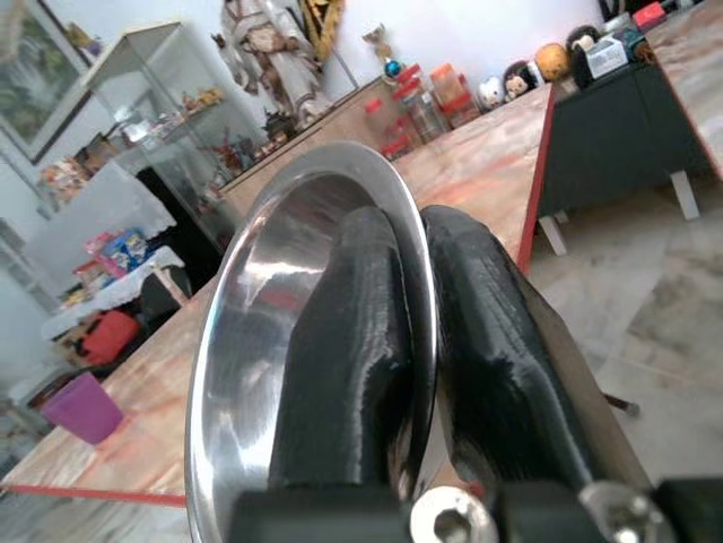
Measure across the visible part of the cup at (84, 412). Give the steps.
True size ≈ 9.4 cm
Edge pixels: (61, 389), (107, 435)
Size in pixels = sqrt((107 - 61)^2 + (435 - 389)^2) = 65 px
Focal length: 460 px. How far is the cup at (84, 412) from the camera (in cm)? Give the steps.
Depth = focal length * true size / size in pixels = 460 * 9.4 / 65 = 66.5 cm
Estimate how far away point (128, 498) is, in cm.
44.0
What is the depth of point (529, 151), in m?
0.66
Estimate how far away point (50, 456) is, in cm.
74.7
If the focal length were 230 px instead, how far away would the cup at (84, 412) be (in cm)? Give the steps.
Depth = focal length * true size / size in pixels = 230 * 9.4 / 65 = 33.3 cm
